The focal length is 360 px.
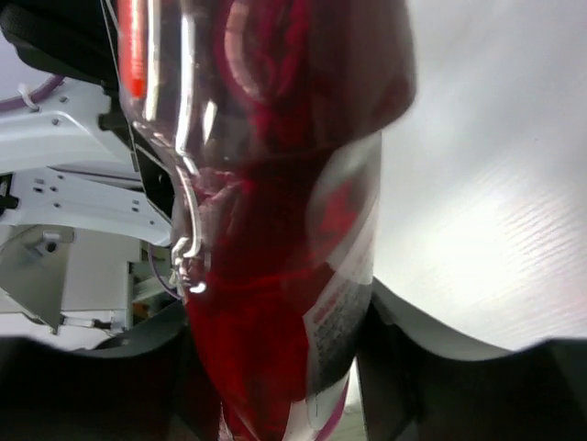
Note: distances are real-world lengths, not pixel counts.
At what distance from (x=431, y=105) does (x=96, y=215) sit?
0.411 m

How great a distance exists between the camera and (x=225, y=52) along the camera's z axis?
6.0cm

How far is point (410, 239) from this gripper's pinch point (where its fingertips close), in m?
0.209

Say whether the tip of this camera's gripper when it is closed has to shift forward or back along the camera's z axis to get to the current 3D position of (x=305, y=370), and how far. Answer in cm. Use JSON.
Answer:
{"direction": "back", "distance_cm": 6.5}

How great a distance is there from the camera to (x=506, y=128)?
0.855 ft

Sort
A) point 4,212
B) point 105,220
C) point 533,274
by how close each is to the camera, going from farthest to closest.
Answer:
1. point 105,220
2. point 4,212
3. point 533,274

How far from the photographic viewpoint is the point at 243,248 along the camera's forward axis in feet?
0.237

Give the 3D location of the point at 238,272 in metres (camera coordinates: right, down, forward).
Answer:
(-0.012, 0.010, 0.073)

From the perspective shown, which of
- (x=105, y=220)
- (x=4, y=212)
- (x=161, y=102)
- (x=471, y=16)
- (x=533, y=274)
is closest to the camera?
(x=161, y=102)

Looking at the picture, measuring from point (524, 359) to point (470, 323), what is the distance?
0.263m

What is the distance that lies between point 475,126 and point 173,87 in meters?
0.278

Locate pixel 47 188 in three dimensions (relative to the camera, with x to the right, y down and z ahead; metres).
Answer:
(-0.293, -0.042, 0.416)

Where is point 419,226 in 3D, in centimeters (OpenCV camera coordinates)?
(11.0, 0.2, 32.2)

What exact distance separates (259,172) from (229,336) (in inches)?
1.39

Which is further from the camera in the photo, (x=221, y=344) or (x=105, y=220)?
(x=105, y=220)

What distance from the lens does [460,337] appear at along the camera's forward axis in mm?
76

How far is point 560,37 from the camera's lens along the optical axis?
23.5 cm

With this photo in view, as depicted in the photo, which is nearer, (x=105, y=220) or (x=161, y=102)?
(x=161, y=102)

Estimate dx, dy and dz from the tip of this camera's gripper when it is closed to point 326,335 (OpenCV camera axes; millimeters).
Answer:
(9, 7, -65)

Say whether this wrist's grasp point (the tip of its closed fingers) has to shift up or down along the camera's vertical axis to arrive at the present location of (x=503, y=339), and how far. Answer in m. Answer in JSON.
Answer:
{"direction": "down", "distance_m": 0.061}

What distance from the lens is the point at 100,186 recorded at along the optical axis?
45.1 cm

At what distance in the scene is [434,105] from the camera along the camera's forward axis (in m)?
0.319

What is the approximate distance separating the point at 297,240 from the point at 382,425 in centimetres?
5.4

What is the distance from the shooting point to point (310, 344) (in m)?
0.081

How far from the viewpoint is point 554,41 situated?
0.238m

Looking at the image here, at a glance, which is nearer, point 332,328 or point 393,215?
point 332,328
